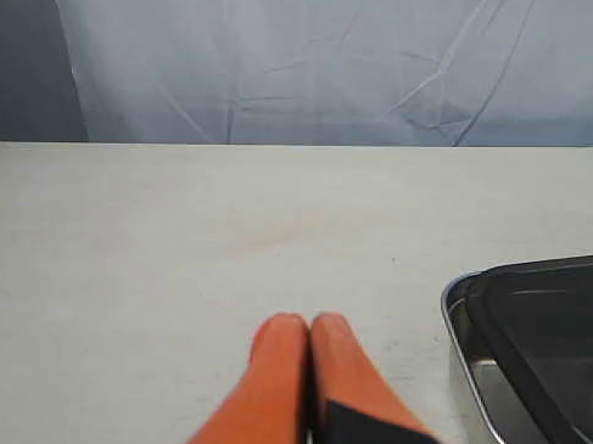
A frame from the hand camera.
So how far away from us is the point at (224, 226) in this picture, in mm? 548 millimetres
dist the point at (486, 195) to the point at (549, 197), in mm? 62 millimetres
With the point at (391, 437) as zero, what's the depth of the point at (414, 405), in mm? 289 millimetres
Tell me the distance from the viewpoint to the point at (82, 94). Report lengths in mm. 779 millimetres
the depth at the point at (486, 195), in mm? 600 millimetres
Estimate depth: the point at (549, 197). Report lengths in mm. 597 millimetres
